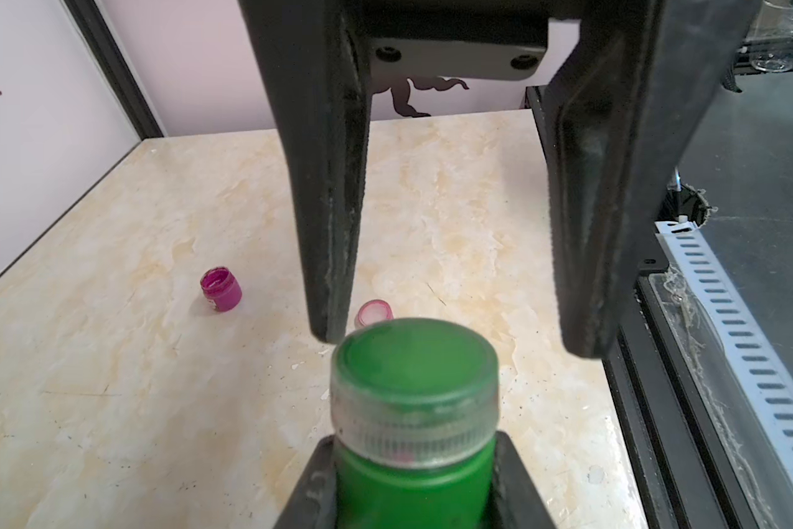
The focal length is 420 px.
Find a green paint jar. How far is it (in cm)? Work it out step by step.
Location: (411, 370)
Opposite edges: (334, 454), (492, 452)
Size in pixels = sqrt((492 - 334)^2 + (454 - 452)^2) = 158 px
True size: about 2.9 cm
Depth = focal length * true size / size in pixels = 420 * 2.9 / 158 = 7.7 cm
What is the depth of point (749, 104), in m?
0.614
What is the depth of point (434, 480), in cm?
7.2
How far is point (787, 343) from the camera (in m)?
0.339
